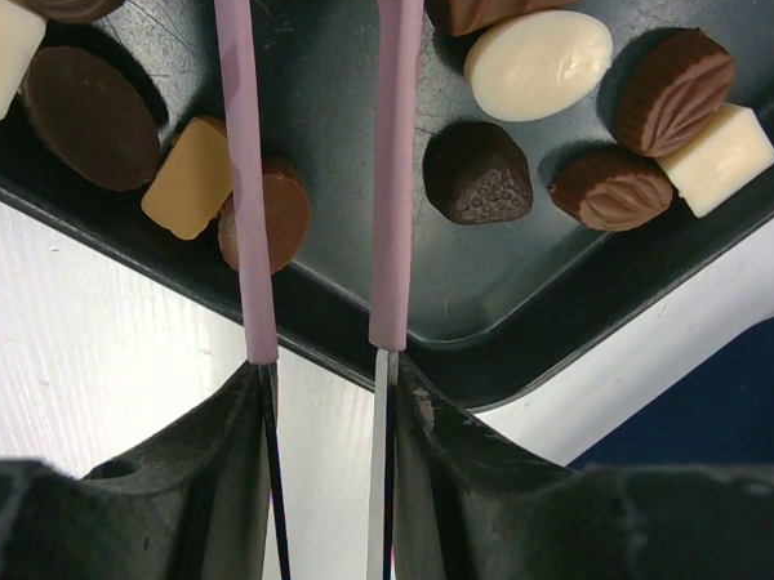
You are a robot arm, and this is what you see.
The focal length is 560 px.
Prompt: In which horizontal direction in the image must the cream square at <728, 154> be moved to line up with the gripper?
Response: left

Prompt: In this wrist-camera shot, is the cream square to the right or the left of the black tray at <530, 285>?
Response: right

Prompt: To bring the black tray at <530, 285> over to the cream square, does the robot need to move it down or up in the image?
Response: up

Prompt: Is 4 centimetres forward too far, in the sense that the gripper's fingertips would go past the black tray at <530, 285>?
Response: nope

